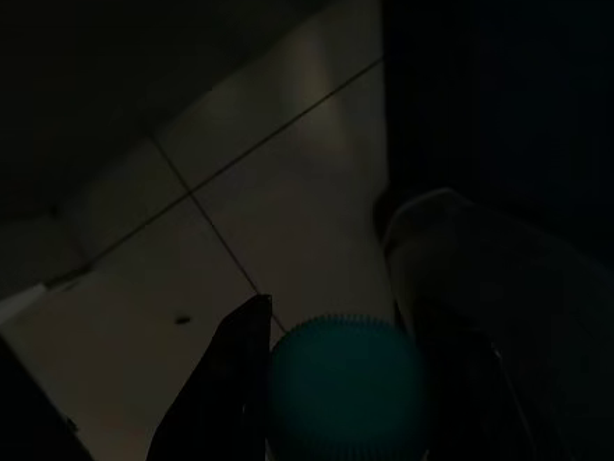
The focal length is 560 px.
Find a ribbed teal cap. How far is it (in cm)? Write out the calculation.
Position in the image: (346, 394)
Edge pixels: (268, 410), (424, 410)
Apparent span = 424 - 268 = 156 px
True span ~ 2.5 cm
Depth = focal length * true span / apparent span = 560 * 2.5 / 156 = 9.0 cm
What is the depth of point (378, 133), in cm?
58.1
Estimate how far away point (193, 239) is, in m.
0.619
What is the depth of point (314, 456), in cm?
8.4
